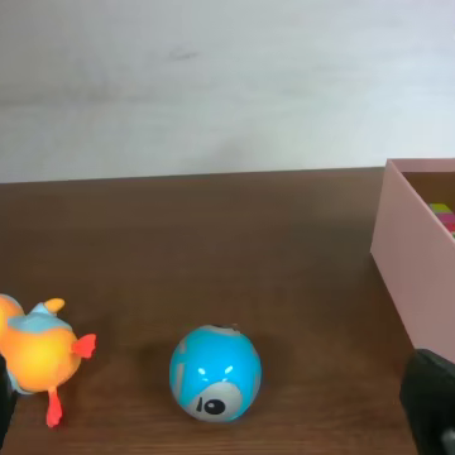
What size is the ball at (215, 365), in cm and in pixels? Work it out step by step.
Physical size ~ 5.7 cm
Edge pixels: (215, 325), (215, 421)
Size in pixels = 421 - 325 = 96 px
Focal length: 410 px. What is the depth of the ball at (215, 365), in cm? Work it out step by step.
Distance from the camera = focal length * physical size / size in pixels = 410 * 5.7 / 96 = 24.3 cm
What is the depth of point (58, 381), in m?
0.278
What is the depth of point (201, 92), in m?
0.563
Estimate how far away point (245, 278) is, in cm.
39.9
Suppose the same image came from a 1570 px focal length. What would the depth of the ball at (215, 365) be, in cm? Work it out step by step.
Distance from the camera = focal length * physical size / size in pixels = 1570 * 5.7 / 96 = 93.2 cm
